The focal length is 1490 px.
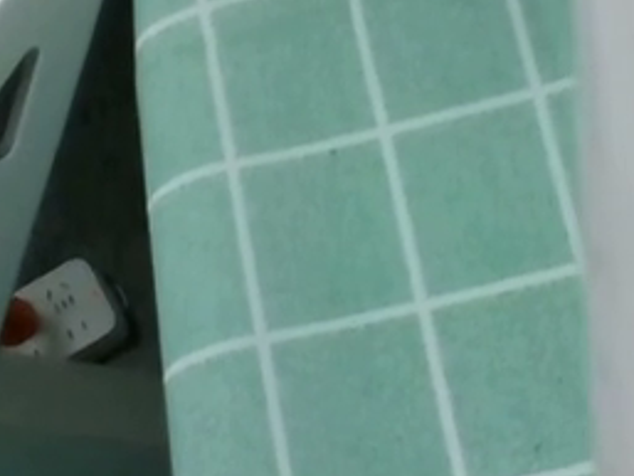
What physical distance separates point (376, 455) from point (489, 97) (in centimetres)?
9.5

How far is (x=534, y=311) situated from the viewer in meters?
0.351

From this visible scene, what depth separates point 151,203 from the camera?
0.389 metres

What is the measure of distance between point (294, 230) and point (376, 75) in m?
0.046

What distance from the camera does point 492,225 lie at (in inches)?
14.21

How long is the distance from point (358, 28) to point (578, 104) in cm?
6.1

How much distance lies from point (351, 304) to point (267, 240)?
2.8cm

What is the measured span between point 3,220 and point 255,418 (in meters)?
0.195

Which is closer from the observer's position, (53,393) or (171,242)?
(171,242)

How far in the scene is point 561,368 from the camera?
1.133ft

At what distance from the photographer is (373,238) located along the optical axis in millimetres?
366

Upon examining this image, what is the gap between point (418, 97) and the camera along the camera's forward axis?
1.237 ft

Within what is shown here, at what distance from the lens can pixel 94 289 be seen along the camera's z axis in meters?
1.292

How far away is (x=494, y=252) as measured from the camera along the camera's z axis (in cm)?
35.9

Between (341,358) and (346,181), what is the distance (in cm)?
4.6

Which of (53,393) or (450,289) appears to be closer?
(450,289)

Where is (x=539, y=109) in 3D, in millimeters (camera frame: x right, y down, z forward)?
(55, -32, 369)

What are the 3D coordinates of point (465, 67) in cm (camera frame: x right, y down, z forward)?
(3.8, -4.3, 37.7)

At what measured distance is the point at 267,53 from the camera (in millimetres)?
390

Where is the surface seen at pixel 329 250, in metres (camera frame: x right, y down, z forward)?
(0.003, 0.003, 0.367)
